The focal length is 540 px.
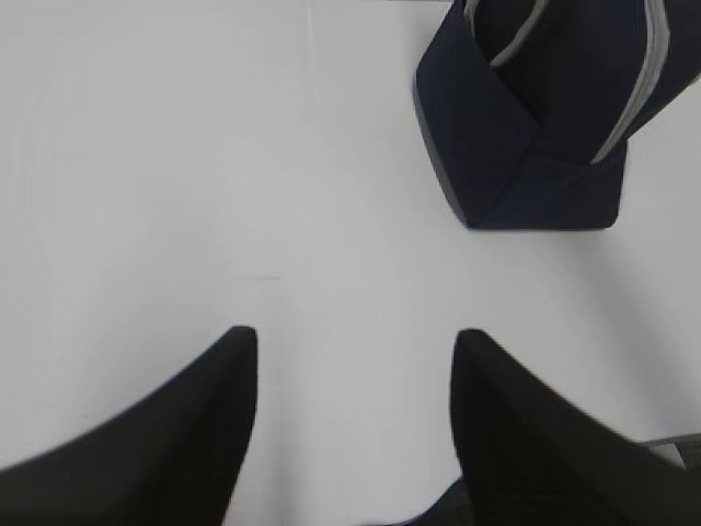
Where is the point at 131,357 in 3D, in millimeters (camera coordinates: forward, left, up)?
(369, 149, -77)

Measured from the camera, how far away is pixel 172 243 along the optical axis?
16.96 inches

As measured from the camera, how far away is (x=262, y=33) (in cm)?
62.4

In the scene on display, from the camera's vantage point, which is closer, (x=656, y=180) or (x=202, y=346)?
(x=202, y=346)

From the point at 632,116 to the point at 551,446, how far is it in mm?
364

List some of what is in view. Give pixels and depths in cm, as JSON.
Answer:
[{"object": "lunch bag", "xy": [527, 121], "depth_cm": 39.3}]

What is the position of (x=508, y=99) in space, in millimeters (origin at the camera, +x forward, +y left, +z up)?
(407, -119, 109)

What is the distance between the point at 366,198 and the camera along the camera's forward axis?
48.3cm

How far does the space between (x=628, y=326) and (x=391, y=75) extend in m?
0.351

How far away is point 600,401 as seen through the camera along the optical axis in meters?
0.385

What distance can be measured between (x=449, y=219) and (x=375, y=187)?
0.241 ft

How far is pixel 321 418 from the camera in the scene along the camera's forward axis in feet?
1.173

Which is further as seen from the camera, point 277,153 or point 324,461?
point 277,153

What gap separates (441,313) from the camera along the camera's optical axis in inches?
16.42

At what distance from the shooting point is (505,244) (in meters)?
0.466

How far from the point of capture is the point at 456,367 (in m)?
0.117

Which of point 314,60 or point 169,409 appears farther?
point 314,60

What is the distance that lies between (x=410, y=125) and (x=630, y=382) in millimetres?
306
